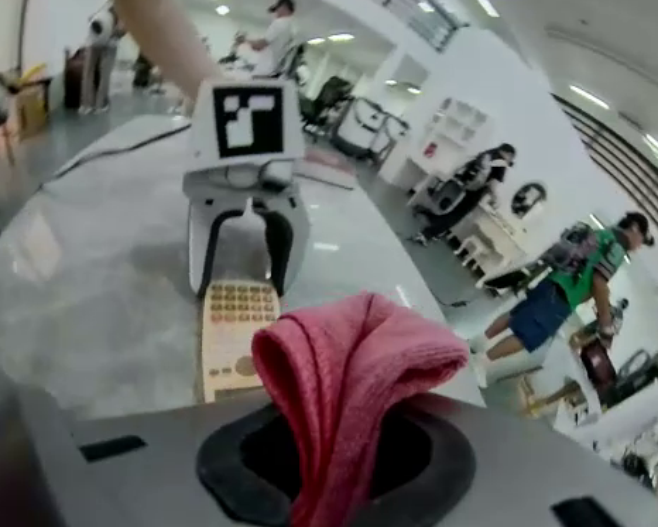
(1) What's the range from the camera to the point at (434, 91)? Use mm. Number only.
Solution: 2815
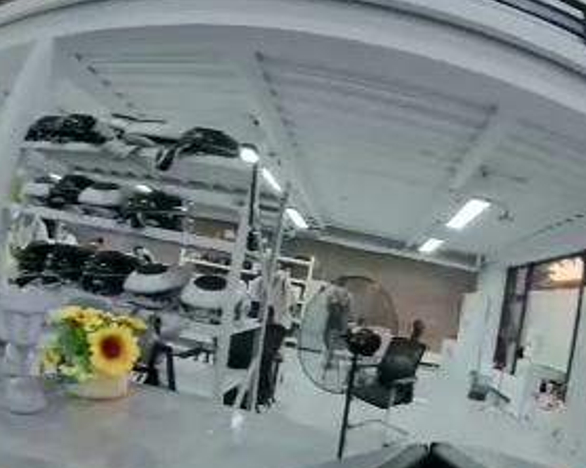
(2) What's the range from the camera to the point at (500, 313)? Use mm. Number only.
Solution: 3741
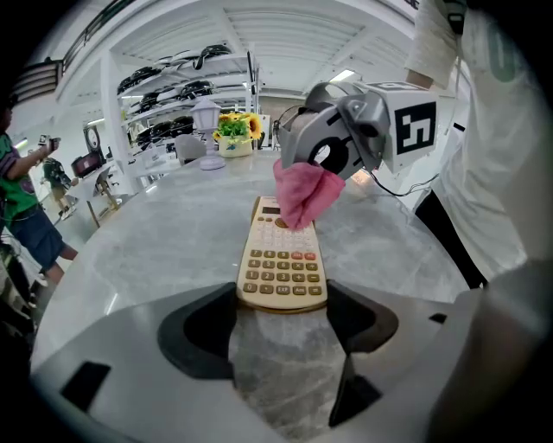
(3) What's the range from the camera to the point at (340, 169)? Use mm. Number only.
Solution: 145
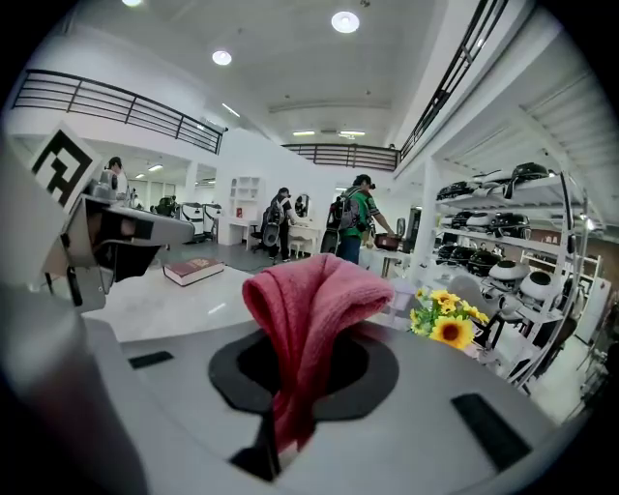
(4) What's the range from the camera to the point at (193, 316)? Use mm. Number only.
Solution: 313
